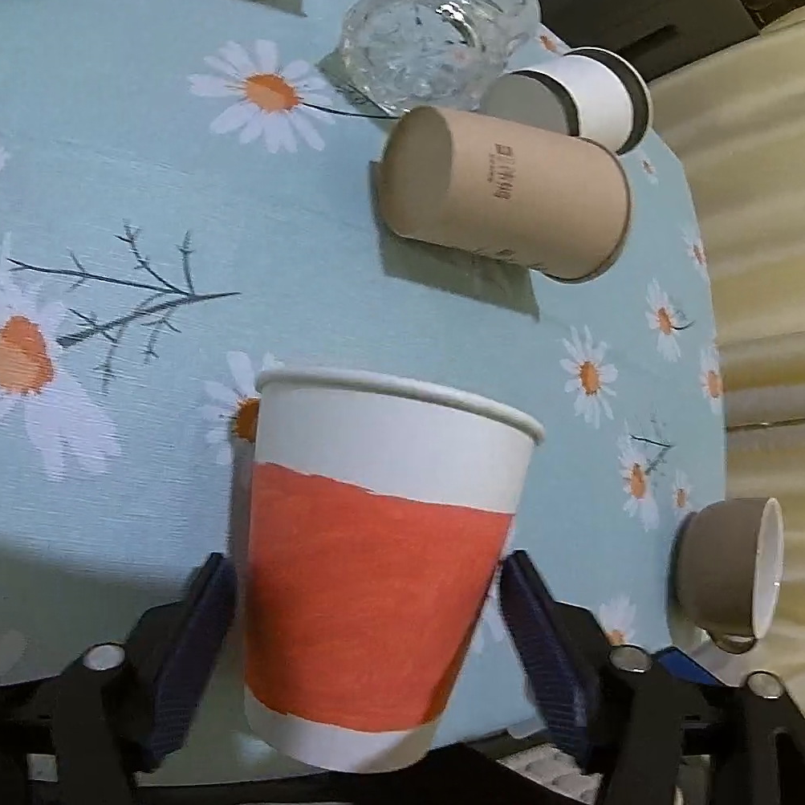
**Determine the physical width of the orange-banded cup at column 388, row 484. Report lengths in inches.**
approximately 2.2 inches

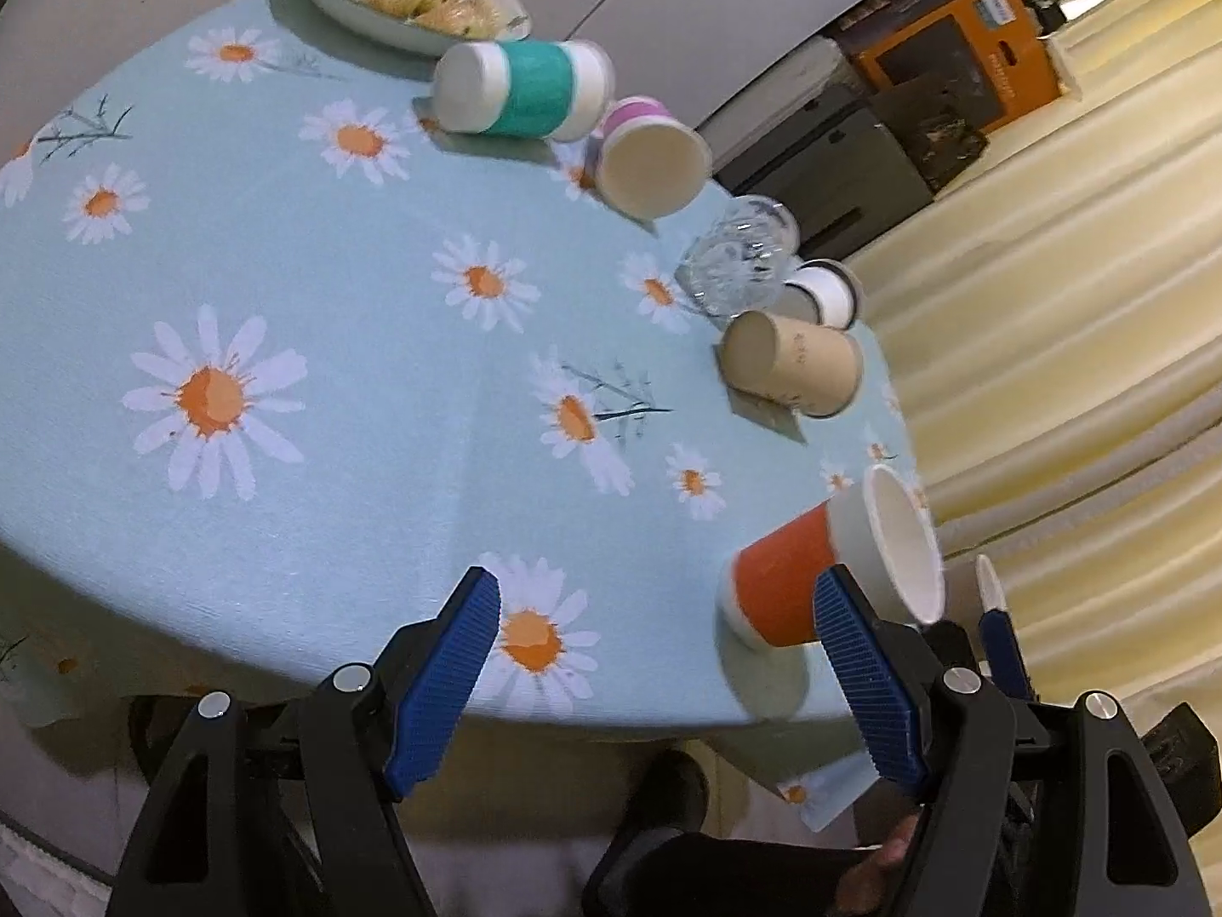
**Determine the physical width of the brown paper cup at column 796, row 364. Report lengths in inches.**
approximately 2.2 inches

